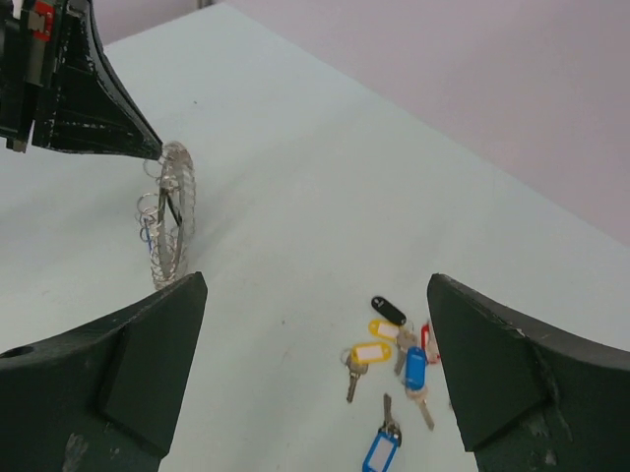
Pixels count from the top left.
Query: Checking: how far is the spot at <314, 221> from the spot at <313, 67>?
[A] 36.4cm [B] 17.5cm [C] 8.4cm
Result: A
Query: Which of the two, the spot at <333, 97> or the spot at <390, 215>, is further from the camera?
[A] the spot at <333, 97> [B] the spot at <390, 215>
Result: A
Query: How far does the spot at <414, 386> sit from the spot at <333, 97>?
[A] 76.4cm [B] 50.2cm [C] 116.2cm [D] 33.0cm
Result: B
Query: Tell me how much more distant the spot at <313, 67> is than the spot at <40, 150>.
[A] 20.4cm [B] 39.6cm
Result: A
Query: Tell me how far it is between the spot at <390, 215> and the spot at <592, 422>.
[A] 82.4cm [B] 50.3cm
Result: B
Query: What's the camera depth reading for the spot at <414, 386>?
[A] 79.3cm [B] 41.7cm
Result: B
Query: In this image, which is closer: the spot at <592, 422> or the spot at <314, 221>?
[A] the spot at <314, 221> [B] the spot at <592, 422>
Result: B
